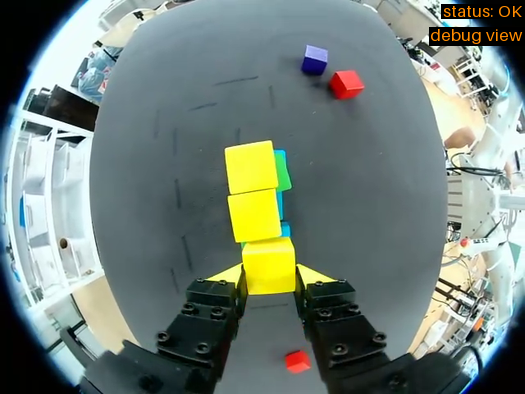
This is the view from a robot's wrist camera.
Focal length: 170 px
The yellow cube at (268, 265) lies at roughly 0.10 m from the camera.
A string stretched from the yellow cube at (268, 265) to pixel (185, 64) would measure 0.30 m.
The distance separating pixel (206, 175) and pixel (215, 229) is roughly 0.06 m.
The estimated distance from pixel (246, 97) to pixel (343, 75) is 0.13 m.
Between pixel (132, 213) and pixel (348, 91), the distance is 0.33 m.
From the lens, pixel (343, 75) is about 0.16 m away.
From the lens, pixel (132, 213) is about 0.19 m away.
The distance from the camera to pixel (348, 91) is 0.17 m.
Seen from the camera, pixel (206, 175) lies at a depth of 0.19 m.
